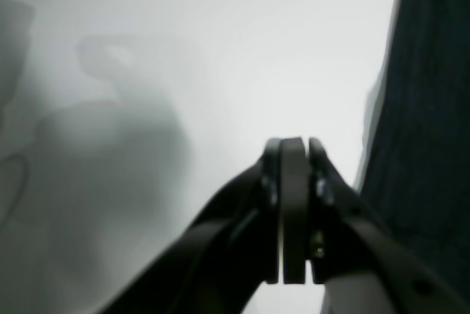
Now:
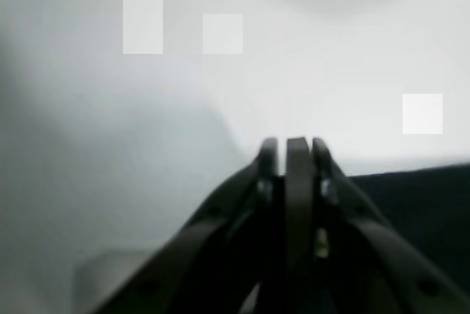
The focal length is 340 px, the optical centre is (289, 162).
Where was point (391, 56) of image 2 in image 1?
out of view
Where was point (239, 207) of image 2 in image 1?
on the gripper
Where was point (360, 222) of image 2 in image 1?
on the gripper
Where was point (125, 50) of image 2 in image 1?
out of view
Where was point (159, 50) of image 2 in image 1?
out of view
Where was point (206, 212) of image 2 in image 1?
on the gripper
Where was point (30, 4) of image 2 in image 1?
out of view
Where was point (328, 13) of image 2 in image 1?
out of view
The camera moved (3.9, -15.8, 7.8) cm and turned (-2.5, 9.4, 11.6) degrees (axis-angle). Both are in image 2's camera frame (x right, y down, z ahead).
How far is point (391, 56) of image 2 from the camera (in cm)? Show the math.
Same point in image 1: out of view, so can't triangulate
Estimated depth ~ 15.9 cm
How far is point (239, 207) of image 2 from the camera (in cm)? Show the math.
Same point in image 1: it moves with the camera, so can't triangulate
Estimated depth ~ 8.6 cm
